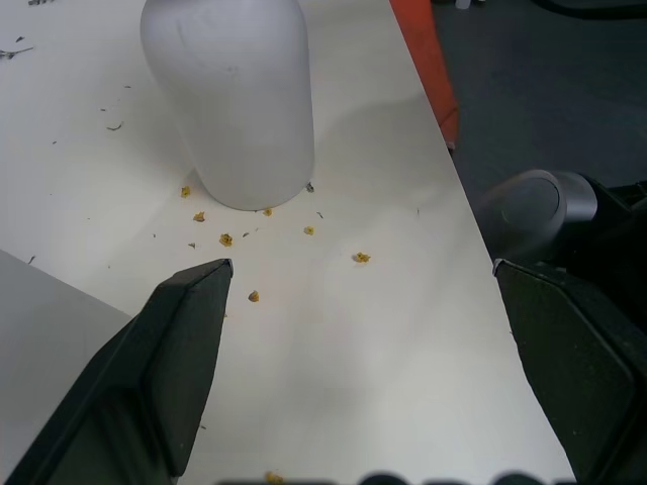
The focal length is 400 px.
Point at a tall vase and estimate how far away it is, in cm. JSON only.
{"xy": [227, 61], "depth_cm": 16.1}
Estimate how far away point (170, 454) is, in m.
0.066
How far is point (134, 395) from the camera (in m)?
0.059
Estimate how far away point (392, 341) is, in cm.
19.8
